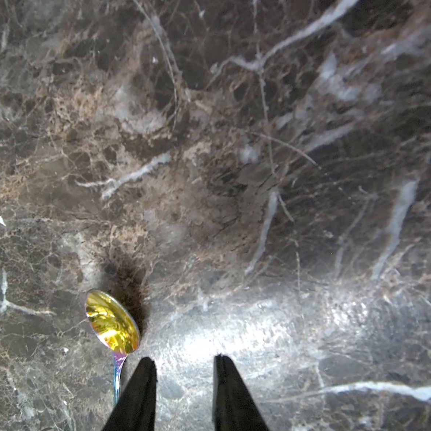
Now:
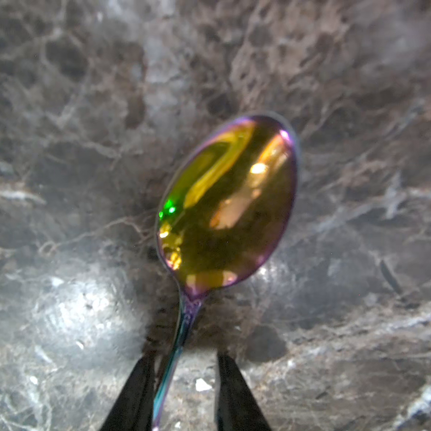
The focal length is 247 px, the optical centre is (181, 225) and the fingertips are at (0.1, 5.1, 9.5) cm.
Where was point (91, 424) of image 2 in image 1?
out of view
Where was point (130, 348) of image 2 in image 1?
[102, 386]
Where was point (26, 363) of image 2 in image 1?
[60, 393]
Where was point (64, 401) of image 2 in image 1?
[80, 417]
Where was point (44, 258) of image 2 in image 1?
[59, 338]
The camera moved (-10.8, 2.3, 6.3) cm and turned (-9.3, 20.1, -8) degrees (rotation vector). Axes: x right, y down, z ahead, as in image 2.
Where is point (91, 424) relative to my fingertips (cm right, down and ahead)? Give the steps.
In image 1: out of view, so can't triangulate
Estimated depth ≈ 10.7 cm
Right of the camera ≈ -4.0 cm
Down from the camera ≈ 8.1 cm
Offset = (right, down, depth) − fingertips = (-4.0, 8.1, 10.7) − (0.1, 5.1, 9.5) = (-4.1, 3.0, 1.2) cm
Is that point where the fingertips would close? no
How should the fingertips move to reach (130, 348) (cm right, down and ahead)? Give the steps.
In image 1: (102, 386)
Lens distortion: small
With the camera's turn undone = (102, 386) rotated by (9.3, -20.1, 8) degrees = (-20, 340)
Shift in x = -20 − 130 = -150 px
Pixels from centre = -20 − 181 = -201 px
Depth = (focal length × move right − pixels from centre × move ahead) / shift = (247 × (-10.8) − (-201) × 6.3) / (-150) = (-2667.6 − (-1266.3)) / (-150) = -1401.3 / (-150) = 9.3 cm
Right of the camera ≈ -2.0 cm
Down from the camera ≈ 4.3 cm
Offset = (right, down, depth) − fingertips = (-2.0, 4.3, 9.3) − (0.1, 5.1, 9.5) = (-2.1, -0.8, -0.2) cm
Is that point where the fingertips would close? maybe
